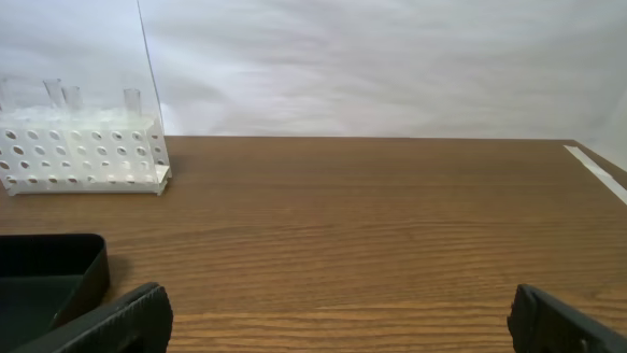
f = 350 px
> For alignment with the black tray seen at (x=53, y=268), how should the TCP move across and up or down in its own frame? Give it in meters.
0.265 meters to the left; 0.135 meters down
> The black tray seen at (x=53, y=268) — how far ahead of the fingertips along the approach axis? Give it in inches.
6.8 inches
